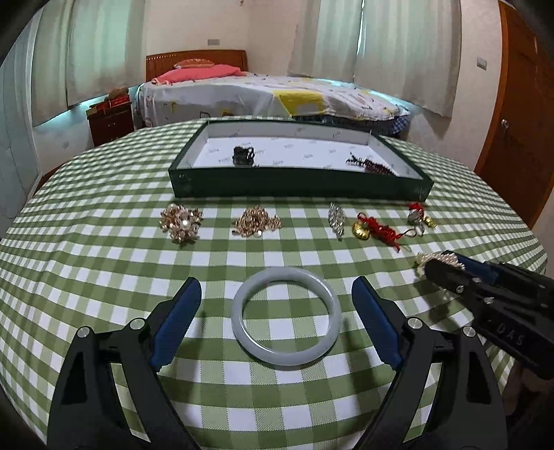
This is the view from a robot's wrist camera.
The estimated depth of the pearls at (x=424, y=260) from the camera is 14.6 centimetres.
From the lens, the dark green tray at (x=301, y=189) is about 22.5 centimetres away.
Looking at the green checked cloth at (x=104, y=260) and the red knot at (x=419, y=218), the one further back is the red knot.
